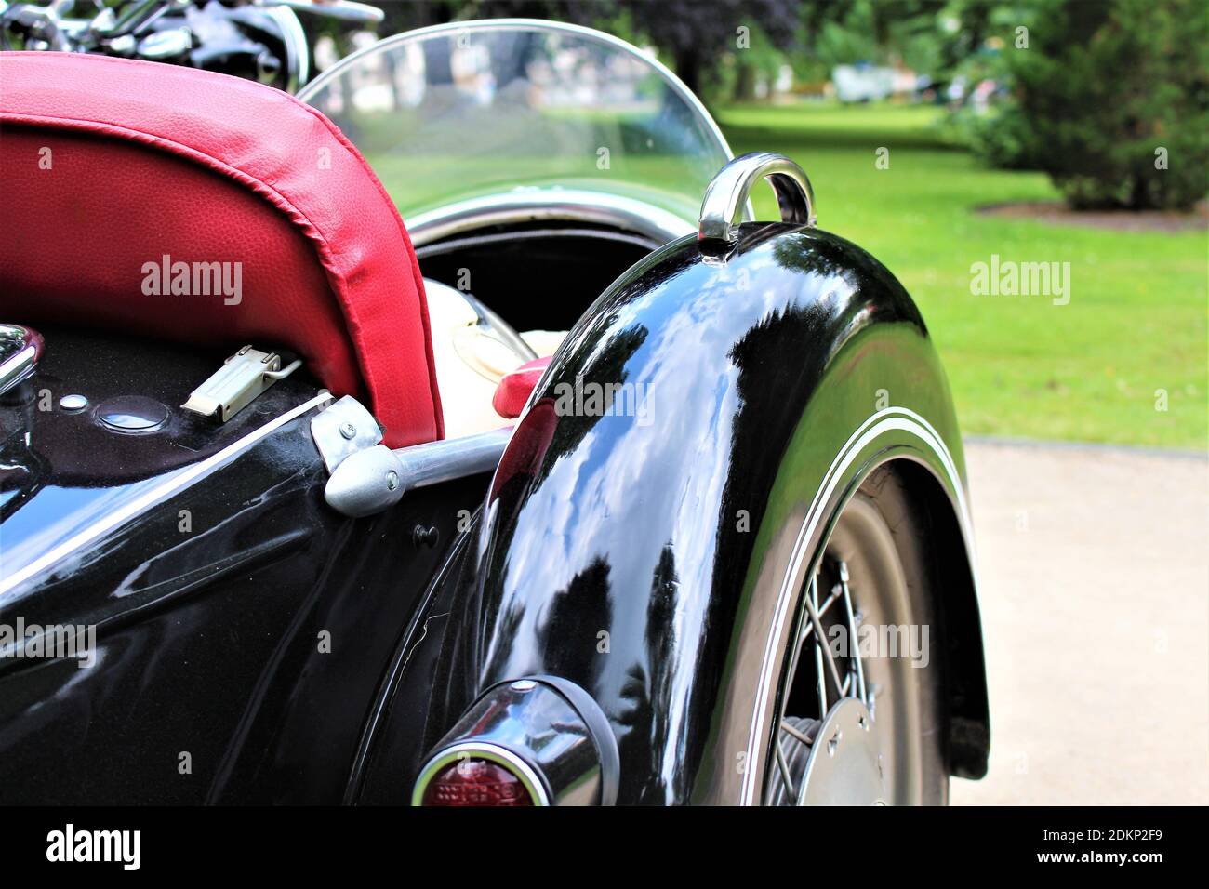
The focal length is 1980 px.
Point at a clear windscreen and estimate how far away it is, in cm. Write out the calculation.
Position in the image: (521, 116)
Endpoints: (303, 95), (724, 141)
Size in the image = √((724 - 303)² + (141 - 95)²) = 424 px
Real size ≈ 39.0 cm
Distance = focal length · real size / size in the image = 1980 · 39.0 / 424 = 182.1 cm
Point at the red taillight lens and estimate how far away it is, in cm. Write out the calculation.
Position in the image: (475, 785)
Endpoints: (428, 784), (527, 791)
Size in the image = √((527 - 428)² + (791 - 784)²) = 99 px
Real size ≈ 5.3 cm
Distance = focal length · real size / size in the image = 1980 · 5.3 / 99 = 106.0 cm
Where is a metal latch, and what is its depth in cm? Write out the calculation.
Position in the image: (238, 382)
Endpoints: (185, 409), (300, 358)
Size in the image = √((300 - 185)² + (409 - 358)²) = 126 px
Real size ≈ 7.3 cm
Distance = focal length · real size / size in the image = 1980 · 7.3 / 126 = 114.7 cm
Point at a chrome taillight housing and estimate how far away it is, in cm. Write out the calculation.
Position in the image: (524, 751)
Endpoints: (421, 771), (612, 735)
Size in the image = √((612 - 421)² + (771 - 735)²) = 194 px
Real size ≈ 10.5 cm
Distance = focal length · real size / size in the image = 1980 · 10.5 / 194 = 107.2 cm
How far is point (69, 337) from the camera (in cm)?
118.2
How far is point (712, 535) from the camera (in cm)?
116.1
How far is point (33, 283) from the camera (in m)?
1.161
